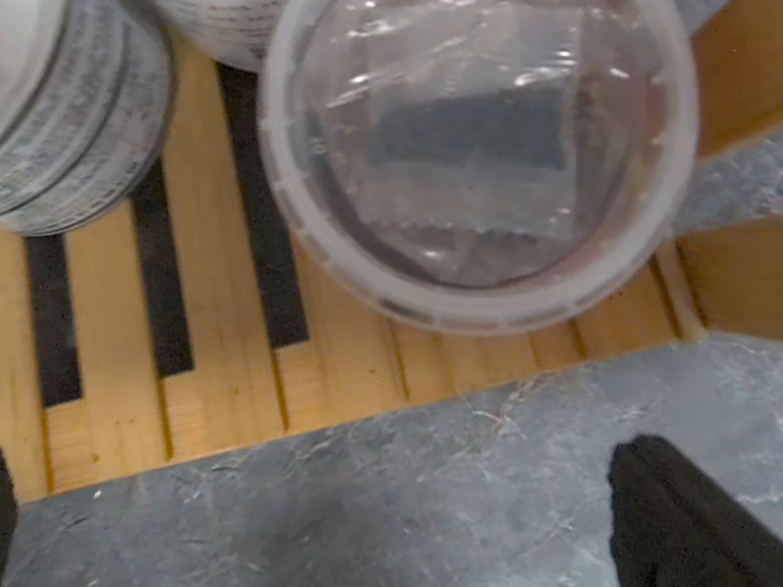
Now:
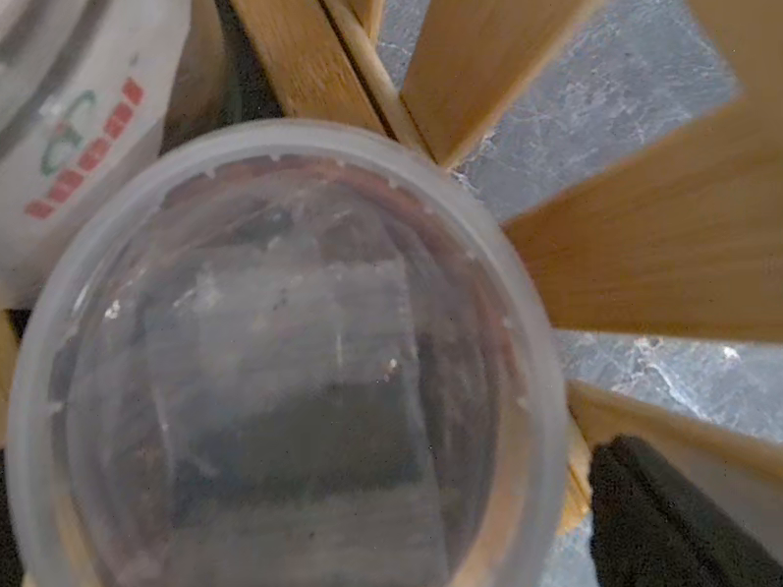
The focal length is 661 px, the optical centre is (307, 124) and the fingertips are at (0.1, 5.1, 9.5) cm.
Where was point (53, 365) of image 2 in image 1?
[296, 39]
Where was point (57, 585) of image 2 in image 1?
[282, 180]
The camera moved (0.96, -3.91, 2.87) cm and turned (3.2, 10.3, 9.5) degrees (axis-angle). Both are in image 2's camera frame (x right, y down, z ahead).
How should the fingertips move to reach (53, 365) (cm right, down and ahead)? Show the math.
Match in image 1: (296, 39)
Lens distortion: small, but non-square pixels can throw off triangulation
Depth by eye ≈ 8.3 cm
Right of the camera ≈ -3.2 cm
Down from the camera ≈ 2.8 cm
Offset = (right, down, depth) − fingertips = (-3.2, 2.8, 8.3) − (0.1, 5.1, 9.5) = (-3.3, -2.3, -1.2) cm
Between the fingers? no
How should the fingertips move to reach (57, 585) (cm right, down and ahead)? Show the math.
Match in image 1: (282, 180)
Lens distortion: small
With the camera's turn undone = (282, 180) rotated by (-3.2, -10.3, -9.5) degrees = (174, 232)
Parallax in y = 232 − 585 = -353 px
Pixels from centre = 232 − 124 = 108 px
Depth = (focal length × move down − pixels from centre × move ahead) / parallax = (661 × (-3.91) − 108 × 2.87) / (-353) = (-2584.51 − 309.96) / (-353) = -2894.47 / (-353) = 8.2 cm
Right of the camera ≈ -3.1 cm
Down from the camera ≈ 5.3 cm
Offset = (right, down, depth) − fingertips = (-3.1, 5.3, 8.2) − (0.1, 5.1, 9.5) = (-3.2, 0.2, -1.3) cm
Between the fingers? maybe
